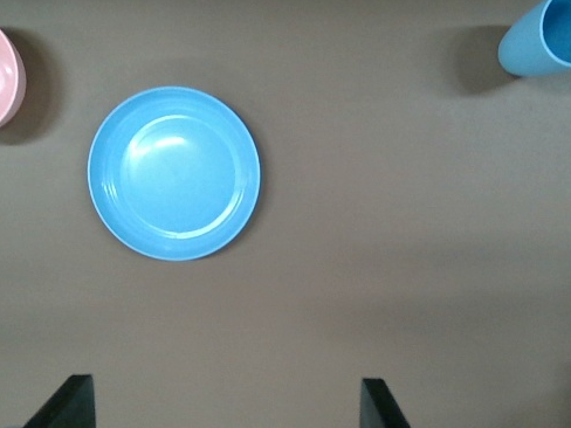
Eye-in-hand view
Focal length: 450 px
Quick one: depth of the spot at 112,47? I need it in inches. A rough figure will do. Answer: approximately 21 inches
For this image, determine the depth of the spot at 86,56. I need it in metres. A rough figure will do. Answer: approximately 0.52 metres
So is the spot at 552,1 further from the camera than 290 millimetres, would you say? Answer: yes
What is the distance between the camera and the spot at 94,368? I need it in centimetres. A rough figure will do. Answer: approximately 56 centimetres
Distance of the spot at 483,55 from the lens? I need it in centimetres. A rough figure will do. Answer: approximately 54 centimetres
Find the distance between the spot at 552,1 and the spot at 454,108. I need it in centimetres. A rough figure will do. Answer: approximately 14 centimetres
